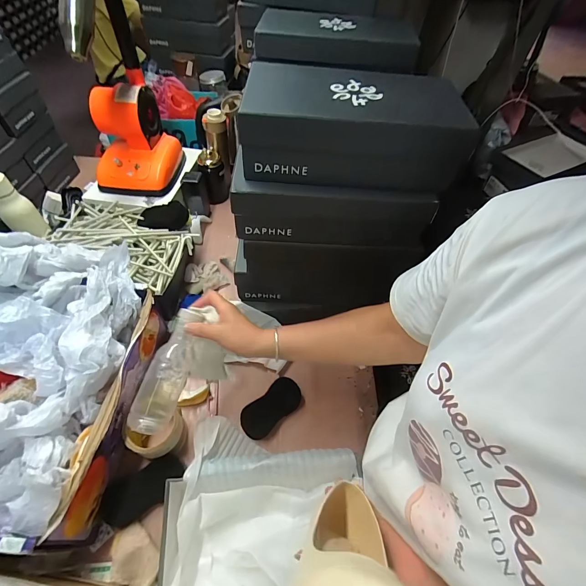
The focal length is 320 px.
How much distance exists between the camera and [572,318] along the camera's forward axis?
0.198 m

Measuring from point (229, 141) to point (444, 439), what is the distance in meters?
1.002

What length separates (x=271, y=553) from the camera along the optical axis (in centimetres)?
43.1

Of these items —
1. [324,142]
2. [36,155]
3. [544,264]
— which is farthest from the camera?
[36,155]

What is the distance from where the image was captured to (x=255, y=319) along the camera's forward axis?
26.45 inches

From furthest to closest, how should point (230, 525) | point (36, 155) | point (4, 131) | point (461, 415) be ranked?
point (36, 155)
point (4, 131)
point (230, 525)
point (461, 415)

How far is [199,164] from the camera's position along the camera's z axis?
35.00 inches

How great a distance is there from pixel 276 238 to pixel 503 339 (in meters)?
0.354

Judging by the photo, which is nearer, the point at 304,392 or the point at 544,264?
the point at 544,264

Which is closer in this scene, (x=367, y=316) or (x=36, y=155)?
(x=367, y=316)

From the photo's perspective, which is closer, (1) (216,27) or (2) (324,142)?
(2) (324,142)

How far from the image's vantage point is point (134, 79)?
30.21 inches

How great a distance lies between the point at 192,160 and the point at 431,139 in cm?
73.7

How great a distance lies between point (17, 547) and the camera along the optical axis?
1.233 feet

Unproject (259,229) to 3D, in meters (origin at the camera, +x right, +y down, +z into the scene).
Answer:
(-0.051, -0.098, 0.499)

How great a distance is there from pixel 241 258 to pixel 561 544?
1.686 ft

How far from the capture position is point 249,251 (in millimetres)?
537

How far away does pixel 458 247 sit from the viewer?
28.9 centimetres

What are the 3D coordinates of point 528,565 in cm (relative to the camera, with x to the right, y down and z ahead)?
(14.5, 16.7, 19.7)

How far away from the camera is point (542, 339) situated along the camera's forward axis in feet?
0.695

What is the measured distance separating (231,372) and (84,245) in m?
0.414

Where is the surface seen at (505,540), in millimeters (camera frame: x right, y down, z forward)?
(141, 164, 214)

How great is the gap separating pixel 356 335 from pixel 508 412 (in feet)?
0.804
